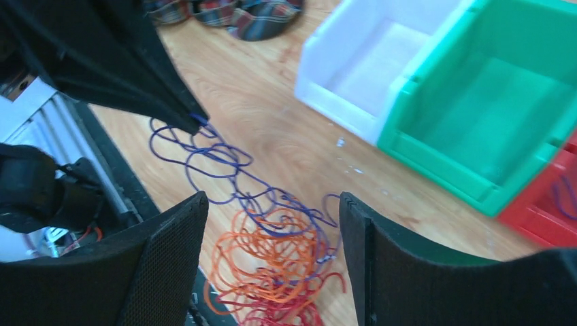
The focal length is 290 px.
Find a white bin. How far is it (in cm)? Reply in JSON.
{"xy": [369, 45], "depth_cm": 38.6}
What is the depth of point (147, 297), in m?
0.082
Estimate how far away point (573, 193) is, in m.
0.258
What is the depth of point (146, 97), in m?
0.156
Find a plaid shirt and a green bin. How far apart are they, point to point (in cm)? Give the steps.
Plaid shirt: at (255, 20), depth ~ 45.0 cm
Green bin: at (480, 125), depth ~ 30.5 cm
Offset across the image ~ 31.0 cm
Depth offset = 45.0 - 30.5 = 14.5 cm
Total distance = sqrt(offset across the image**2 + depth offset**2) = sqrt(31.0**2 + 14.5**2) = 34.2 cm
